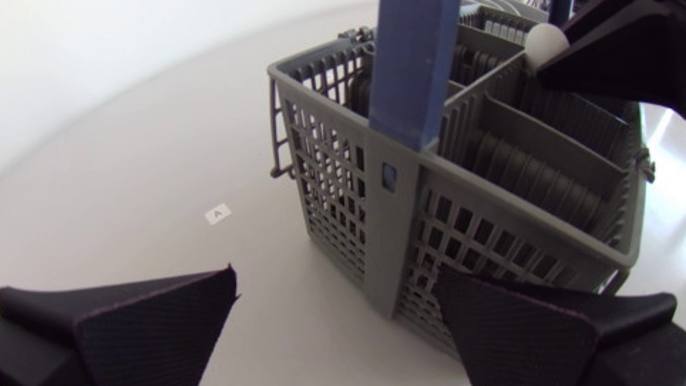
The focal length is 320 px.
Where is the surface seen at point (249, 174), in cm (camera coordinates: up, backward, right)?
(1.5, -26.0, -7.7)

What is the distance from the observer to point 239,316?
0.172m

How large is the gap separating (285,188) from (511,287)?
0.662 feet

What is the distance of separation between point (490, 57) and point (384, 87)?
0.475ft

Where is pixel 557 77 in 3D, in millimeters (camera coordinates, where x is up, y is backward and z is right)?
(53, -118, 99)

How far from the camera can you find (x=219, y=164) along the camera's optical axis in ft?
0.890

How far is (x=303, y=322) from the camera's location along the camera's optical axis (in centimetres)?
16.9

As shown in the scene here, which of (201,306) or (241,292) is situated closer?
(201,306)

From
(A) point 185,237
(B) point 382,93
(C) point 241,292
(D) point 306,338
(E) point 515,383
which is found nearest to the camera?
(E) point 515,383

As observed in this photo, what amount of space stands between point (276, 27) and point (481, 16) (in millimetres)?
461

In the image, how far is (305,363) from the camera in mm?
152

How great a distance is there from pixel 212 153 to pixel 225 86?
0.150 m

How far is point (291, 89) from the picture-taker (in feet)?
0.362

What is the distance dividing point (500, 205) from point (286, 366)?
0.138 m

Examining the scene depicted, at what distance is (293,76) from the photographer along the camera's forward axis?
13.1 cm

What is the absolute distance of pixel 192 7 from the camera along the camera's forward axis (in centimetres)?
44.5

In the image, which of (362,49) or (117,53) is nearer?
(362,49)

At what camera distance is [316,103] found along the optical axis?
0.335ft

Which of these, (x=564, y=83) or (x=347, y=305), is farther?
(x=347, y=305)

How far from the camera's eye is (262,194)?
9.54 inches

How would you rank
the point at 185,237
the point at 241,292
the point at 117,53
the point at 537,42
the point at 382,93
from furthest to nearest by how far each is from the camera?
1. the point at 117,53
2. the point at 185,237
3. the point at 241,292
4. the point at 537,42
5. the point at 382,93

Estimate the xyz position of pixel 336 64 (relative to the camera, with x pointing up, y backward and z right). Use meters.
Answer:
(0.060, -0.144, -0.003)

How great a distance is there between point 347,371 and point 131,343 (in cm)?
12.5
